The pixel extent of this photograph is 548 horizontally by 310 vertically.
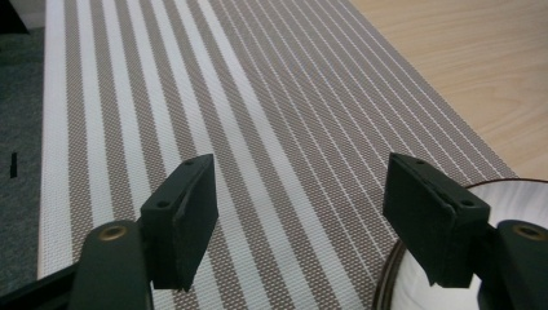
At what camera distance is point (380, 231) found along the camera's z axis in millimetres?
171

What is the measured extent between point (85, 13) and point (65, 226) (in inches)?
8.54

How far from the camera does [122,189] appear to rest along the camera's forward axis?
17.4cm

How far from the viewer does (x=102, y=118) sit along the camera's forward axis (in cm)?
20.2

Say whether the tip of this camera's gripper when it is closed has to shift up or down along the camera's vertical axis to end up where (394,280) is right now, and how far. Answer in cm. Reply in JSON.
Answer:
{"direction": "down", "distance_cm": 4.6}

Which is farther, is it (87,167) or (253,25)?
(253,25)

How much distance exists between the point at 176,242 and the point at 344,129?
16.9 centimetres

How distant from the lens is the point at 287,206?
0.176m

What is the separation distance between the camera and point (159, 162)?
186mm

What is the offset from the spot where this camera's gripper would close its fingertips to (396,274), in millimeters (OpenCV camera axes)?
(41, 44, 5)

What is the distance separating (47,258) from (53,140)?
0.269 feet

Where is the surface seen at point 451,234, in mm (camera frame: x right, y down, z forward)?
(44, 20, 69)

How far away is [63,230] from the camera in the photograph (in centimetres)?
15.7

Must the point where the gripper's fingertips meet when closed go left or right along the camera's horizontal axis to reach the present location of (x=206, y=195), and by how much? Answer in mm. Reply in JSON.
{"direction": "left", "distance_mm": 32}

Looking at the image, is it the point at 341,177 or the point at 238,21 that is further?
the point at 238,21

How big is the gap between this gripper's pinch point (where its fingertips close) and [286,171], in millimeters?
77

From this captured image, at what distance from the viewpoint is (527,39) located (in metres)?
0.302

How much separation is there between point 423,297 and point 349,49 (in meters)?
0.216

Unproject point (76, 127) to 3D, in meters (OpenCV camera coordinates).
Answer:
(-0.139, -0.019, 0.196)

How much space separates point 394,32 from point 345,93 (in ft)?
0.373

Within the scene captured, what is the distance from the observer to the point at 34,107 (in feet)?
3.363

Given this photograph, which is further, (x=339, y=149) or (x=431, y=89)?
(x=431, y=89)

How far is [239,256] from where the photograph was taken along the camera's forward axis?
0.516ft

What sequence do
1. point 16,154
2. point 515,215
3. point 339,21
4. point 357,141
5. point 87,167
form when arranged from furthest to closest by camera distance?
1. point 16,154
2. point 339,21
3. point 357,141
4. point 87,167
5. point 515,215

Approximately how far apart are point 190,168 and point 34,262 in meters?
0.957

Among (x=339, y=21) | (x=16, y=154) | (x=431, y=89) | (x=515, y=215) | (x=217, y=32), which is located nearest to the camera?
(x=515, y=215)

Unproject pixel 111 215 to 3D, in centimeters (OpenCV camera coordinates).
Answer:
(-9.5, 3.6, 16.4)
